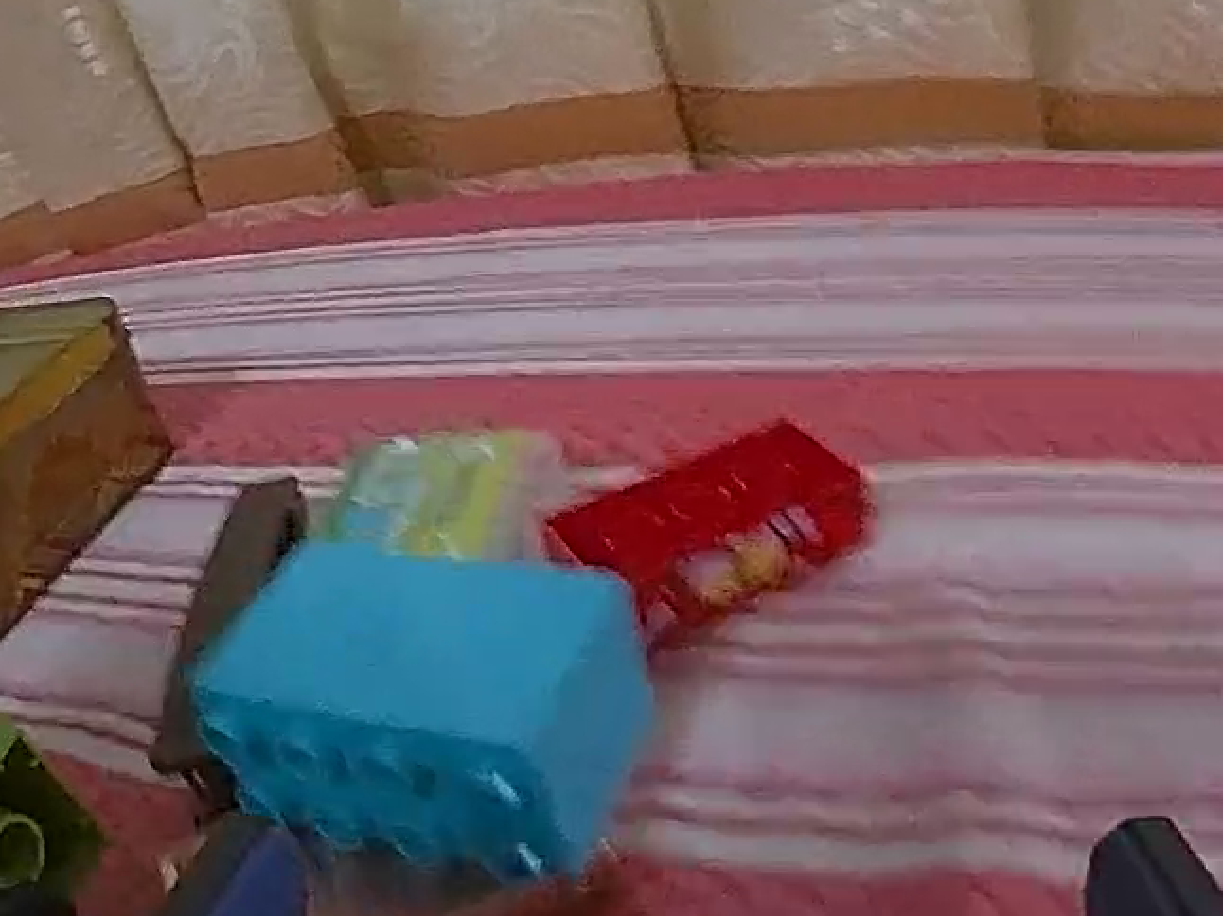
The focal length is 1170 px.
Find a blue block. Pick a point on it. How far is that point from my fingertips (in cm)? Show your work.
Where the fingertips would meet: pixel (700, 834), depth: about 12.9 cm
Blue block: pixel (430, 710), depth: about 16.2 cm
Ahead = object depth - fingertip depth = 16.2 - 12.9 = 3.3 cm
Right of the fingertips: about -3.8 cm
Down from the fingertips: about -0.8 cm
Straight-line distance = sqrt(ahead^2 + right^2 + down^2) = sqrt(3.3^2 + (-3.8)^2 + (-0.8)^2) = 5.1 cm
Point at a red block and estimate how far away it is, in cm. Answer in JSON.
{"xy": [735, 521], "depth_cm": 23.9}
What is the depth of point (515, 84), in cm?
47.6
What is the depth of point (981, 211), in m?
0.409
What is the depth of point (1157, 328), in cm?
32.3
